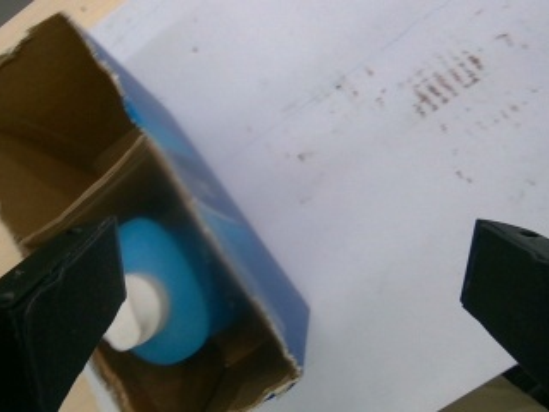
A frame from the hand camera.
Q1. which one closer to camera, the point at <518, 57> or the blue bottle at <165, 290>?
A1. the blue bottle at <165, 290>

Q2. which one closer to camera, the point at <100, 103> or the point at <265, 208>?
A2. the point at <100, 103>

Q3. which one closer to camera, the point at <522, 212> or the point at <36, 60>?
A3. the point at <36, 60>

